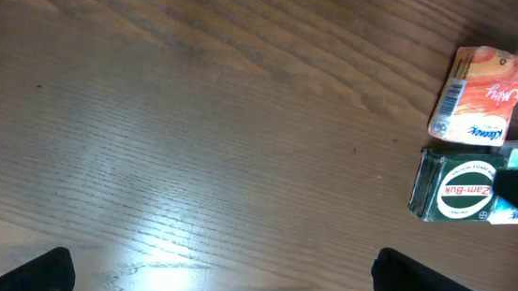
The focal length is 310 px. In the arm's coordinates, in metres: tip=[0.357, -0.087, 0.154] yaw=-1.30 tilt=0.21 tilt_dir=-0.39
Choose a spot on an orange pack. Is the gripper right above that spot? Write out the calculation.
Orange pack: pixel (471, 117)
Where the gripper would land: (193, 142)
Gap right in the picture ~ 0.219 m
Gap up in the picture ~ 0.023 m
Picture right, in the arm's axes = (cos(yaw), sin(yaw)) = (cos(-1.30), sin(-1.30)) = (0.267, -0.964)
Picture up, in the arm's axes = (-sin(yaw), cos(yaw)) = (0.964, 0.267)
Move = gap right * picture right + gap up * picture up = 0.219 * (0.267, -0.964) + 0.023 * (0.964, 0.267) = (0.081, -0.205) m
New position = tip + move = (0.357, -0.087) + (0.081, -0.205) = (0.438, -0.292) m
Distance to move = sqrt(0.081**2 + (-0.205)**2) = 0.220 m
Lined up (within 0.02 m)? 0.220 >= 0.02, so no
